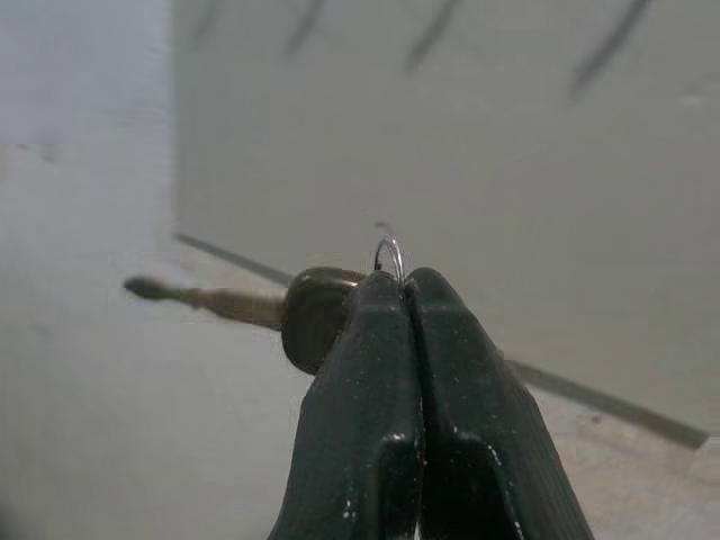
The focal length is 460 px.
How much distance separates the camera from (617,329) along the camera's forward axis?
17.7 centimetres

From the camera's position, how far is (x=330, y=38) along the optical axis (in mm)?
207

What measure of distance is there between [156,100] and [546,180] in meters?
0.233

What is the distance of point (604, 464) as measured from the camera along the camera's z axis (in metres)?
0.194

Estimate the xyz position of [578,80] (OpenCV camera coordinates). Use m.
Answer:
(0.079, -0.067, 0.163)

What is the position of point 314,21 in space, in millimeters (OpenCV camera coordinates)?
(-22, -113, 209)

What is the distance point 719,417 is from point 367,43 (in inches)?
8.07

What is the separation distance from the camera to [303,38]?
0.214 meters

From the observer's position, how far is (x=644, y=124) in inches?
6.17

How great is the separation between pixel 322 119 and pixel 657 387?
18.4 centimetres

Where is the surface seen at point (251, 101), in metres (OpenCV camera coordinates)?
(-0.058, -0.087, 0.238)

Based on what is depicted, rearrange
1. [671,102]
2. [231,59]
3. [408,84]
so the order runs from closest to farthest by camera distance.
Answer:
1. [671,102]
2. [408,84]
3. [231,59]

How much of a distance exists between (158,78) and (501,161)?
21.3 cm

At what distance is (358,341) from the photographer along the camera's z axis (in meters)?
0.070

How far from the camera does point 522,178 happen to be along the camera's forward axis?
0.180 meters

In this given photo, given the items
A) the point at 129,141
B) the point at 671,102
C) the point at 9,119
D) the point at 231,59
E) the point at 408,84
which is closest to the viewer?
the point at 671,102

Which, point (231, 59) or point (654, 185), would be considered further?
point (231, 59)

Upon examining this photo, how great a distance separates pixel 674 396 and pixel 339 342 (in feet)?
0.540

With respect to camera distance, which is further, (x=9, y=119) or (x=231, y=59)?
(x=9, y=119)

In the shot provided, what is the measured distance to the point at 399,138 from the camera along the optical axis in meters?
0.202

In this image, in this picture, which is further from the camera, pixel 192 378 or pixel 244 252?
pixel 192 378

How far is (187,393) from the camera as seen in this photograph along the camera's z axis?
33.5 cm

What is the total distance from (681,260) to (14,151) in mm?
472
